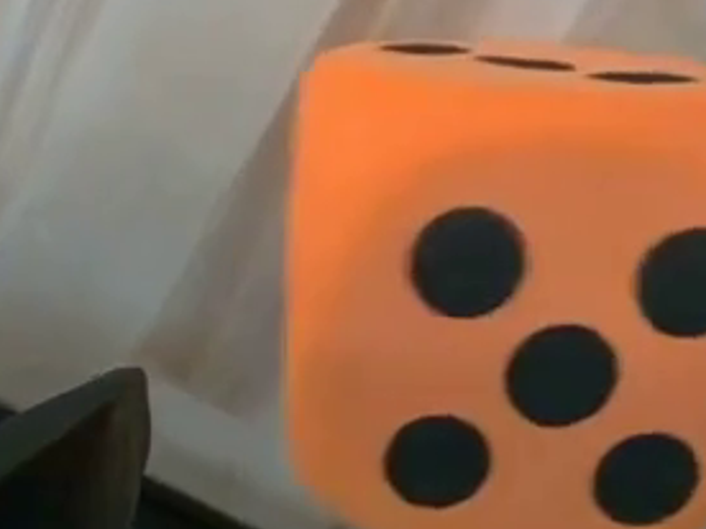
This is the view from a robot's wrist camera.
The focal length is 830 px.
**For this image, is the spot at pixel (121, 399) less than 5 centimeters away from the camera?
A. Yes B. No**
B.

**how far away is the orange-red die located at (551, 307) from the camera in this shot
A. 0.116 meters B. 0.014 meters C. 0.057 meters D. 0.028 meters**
A.

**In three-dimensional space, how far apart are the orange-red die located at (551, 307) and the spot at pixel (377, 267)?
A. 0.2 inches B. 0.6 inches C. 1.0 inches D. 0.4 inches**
C.

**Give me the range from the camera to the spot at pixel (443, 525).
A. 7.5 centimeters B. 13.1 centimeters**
B.

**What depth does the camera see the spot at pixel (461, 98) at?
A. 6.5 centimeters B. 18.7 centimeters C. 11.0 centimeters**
C.

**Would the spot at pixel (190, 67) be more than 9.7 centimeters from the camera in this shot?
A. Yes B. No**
A.

